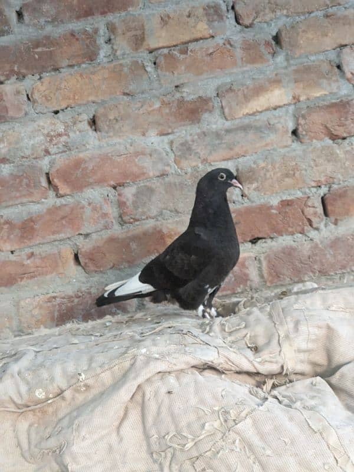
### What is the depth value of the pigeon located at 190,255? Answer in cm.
approximately 143.1 cm

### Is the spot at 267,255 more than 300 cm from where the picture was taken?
no

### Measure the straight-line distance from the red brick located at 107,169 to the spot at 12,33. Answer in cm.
approximately 29.5 cm

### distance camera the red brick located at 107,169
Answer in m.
approximately 1.475 m

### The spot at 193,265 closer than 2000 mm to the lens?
yes

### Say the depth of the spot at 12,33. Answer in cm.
approximately 147.6 cm

